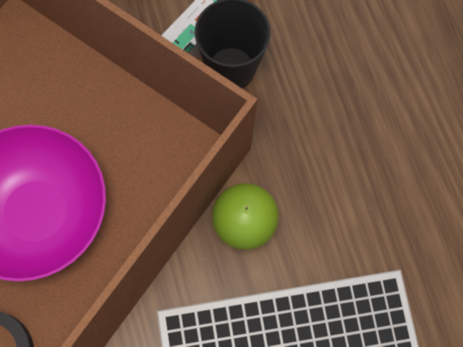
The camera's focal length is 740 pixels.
I want to know how far the cup near (233, 39) is from the bowl near (45, 201). Answer in millimeters.
320 millimeters
Depth reading at the cup near (233, 39) (millimeters)?
976 millimeters
How much distance separates the camera from the bowl near (45, 201) (millimeters)?
928 millimeters
What depth would a depth sensor at the camera report for pixel (246, 258) (millimeters)?
918 millimeters
What's the distance from my viewpoint to pixel (330, 294) (millimeters)?
890 millimeters
What depth does the camera see pixel (319, 232) at (millimeters)?
929 millimeters
What distance is pixel (414, 204) from the camera at (millimeters)?
942 millimeters
